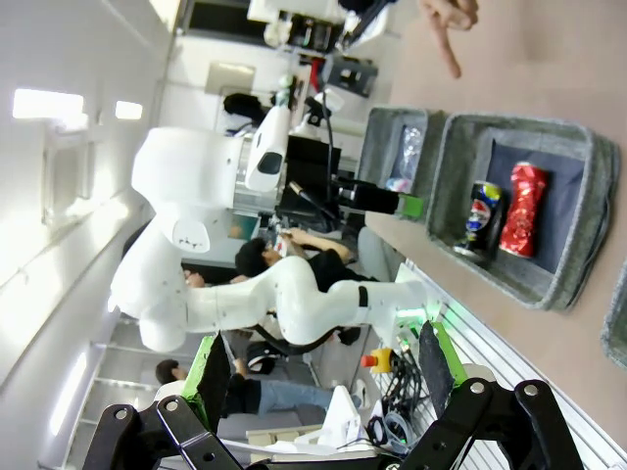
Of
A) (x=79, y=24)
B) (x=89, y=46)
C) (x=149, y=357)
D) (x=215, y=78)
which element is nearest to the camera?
(x=79, y=24)

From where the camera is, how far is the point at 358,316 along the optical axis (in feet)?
2.876

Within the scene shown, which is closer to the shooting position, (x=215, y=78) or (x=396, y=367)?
(x=396, y=367)

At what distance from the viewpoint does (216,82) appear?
487.6 centimetres

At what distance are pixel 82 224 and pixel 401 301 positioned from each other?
285.0cm

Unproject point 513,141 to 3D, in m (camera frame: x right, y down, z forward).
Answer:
(0.312, -0.157, 0.477)

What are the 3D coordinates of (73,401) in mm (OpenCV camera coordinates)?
(-2058, 1375, 2406)

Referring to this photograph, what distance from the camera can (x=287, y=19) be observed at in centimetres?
404.2

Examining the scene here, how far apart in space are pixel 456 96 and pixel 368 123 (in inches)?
10.17

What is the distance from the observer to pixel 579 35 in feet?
1.107

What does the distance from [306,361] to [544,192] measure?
151.19 inches

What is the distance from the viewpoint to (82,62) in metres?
2.098

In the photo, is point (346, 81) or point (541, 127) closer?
point (541, 127)

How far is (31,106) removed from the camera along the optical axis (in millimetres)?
1573

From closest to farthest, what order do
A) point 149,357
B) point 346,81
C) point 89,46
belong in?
point 89,46, point 346,81, point 149,357

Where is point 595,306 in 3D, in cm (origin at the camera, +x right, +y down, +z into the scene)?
(34.0, 7.6, 32.8)

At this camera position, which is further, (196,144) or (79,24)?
(79,24)

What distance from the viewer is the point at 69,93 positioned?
6.666ft

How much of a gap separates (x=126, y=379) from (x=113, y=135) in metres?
2.460

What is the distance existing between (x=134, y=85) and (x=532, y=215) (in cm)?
416.7

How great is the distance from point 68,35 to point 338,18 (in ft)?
10.707

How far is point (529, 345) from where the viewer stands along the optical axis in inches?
16.70

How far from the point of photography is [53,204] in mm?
2095
